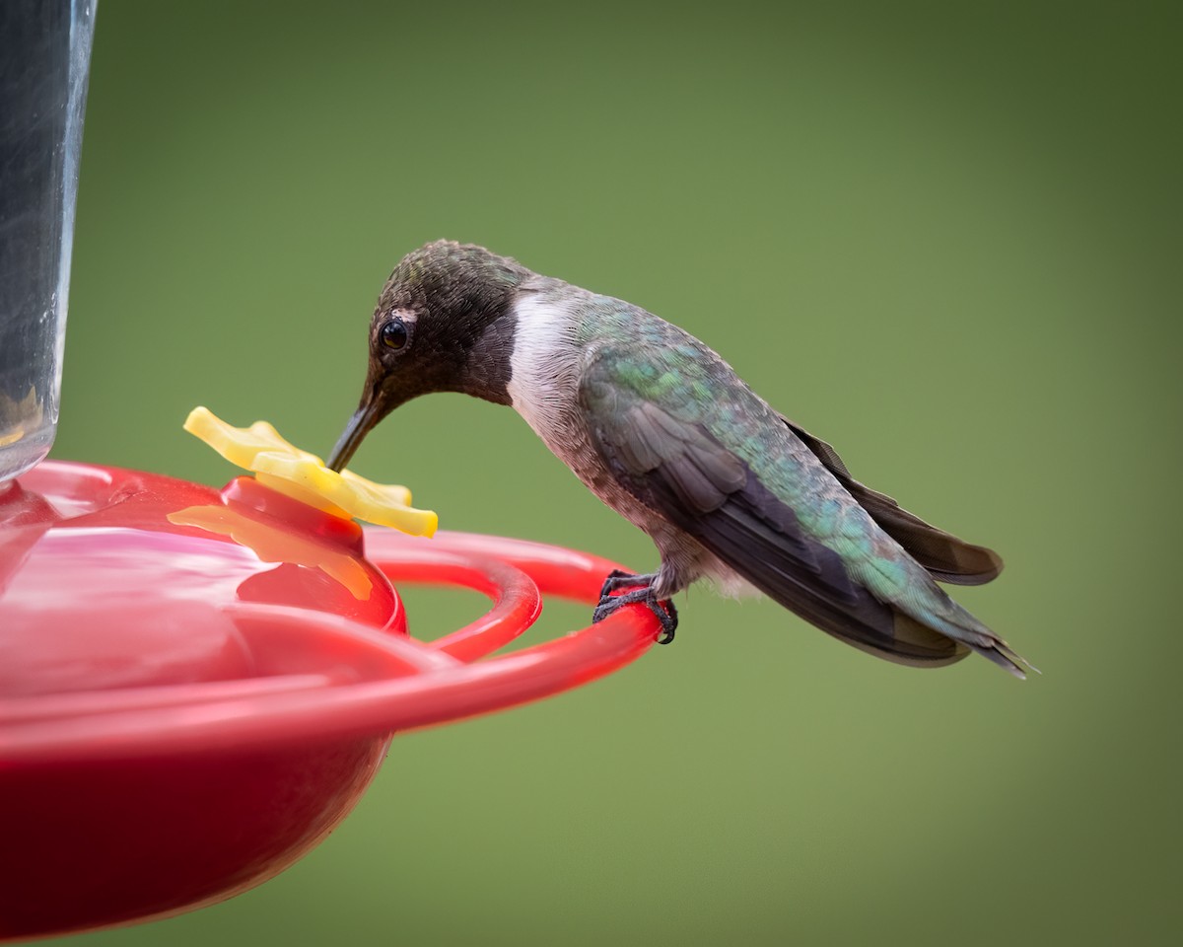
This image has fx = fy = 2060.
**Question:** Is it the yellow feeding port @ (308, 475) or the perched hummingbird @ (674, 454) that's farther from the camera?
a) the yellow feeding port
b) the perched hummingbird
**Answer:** b

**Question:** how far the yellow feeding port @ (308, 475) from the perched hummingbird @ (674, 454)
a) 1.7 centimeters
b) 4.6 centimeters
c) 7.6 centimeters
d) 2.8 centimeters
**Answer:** b

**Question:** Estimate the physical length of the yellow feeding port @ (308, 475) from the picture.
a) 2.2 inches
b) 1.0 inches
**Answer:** b

